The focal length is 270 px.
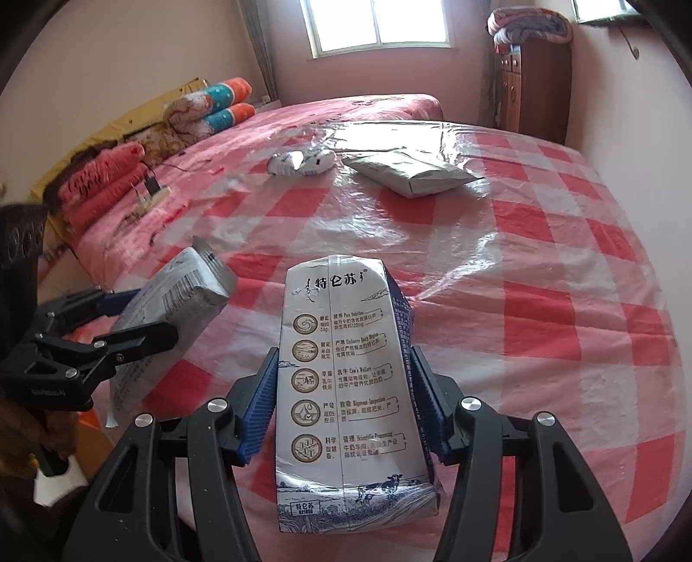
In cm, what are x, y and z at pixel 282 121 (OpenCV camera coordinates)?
(-34.8, -86.4, 117.2)

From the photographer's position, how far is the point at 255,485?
4.13 inches

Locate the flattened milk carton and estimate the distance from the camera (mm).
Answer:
(346,372), 103 mm

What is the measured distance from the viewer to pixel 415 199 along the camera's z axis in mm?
241

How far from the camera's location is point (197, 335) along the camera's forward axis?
143 millimetres

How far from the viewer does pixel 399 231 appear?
213 mm

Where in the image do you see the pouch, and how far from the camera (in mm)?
[173,303], 131 mm

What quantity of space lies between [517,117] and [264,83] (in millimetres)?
2640

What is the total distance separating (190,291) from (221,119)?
208.6 cm

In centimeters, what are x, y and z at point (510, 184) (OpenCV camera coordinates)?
(17.8, -11.2, 24.0)

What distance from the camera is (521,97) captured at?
3.037ft

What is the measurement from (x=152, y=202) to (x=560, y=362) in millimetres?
1111

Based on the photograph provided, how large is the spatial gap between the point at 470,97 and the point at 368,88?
1.000m

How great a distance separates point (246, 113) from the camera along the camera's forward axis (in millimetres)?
1715

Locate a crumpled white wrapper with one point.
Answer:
(301, 162)

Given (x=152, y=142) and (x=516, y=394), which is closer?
(x=516, y=394)

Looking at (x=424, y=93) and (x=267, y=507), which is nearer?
(x=267, y=507)

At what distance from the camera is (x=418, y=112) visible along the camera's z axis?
97.9cm

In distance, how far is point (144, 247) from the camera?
523 mm

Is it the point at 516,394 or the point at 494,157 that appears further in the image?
the point at 494,157
